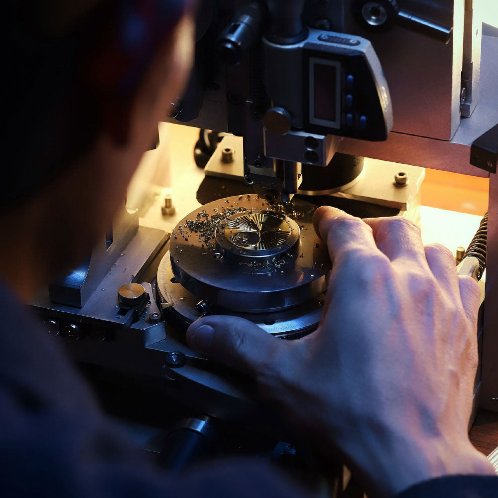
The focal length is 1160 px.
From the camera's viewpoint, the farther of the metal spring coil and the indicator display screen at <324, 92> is the metal spring coil.
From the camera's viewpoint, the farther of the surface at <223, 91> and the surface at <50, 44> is the surface at <223, 91>.
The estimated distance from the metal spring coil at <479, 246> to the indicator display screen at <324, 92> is 0.21 metres.
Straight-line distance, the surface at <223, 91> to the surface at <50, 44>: 0.24 metres.
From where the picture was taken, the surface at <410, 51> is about 0.73 metres away.
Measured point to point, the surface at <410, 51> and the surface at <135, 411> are 0.31 metres apart.
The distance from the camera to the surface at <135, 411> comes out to 0.81 metres.
